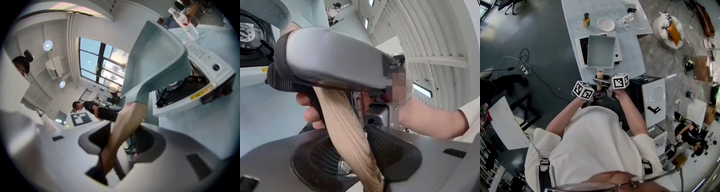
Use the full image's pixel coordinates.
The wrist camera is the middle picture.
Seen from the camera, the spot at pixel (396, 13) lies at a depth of 1.79 m.
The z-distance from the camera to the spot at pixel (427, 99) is 2.84 m.
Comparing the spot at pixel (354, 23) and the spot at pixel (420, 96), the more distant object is the spot at pixel (354, 23).
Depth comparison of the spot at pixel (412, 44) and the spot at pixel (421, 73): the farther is the spot at pixel (421, 73).
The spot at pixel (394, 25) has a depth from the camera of 2.27 m.
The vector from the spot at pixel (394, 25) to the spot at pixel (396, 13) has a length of 0.48 m.
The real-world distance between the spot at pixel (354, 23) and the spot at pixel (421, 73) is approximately 4.32 m.
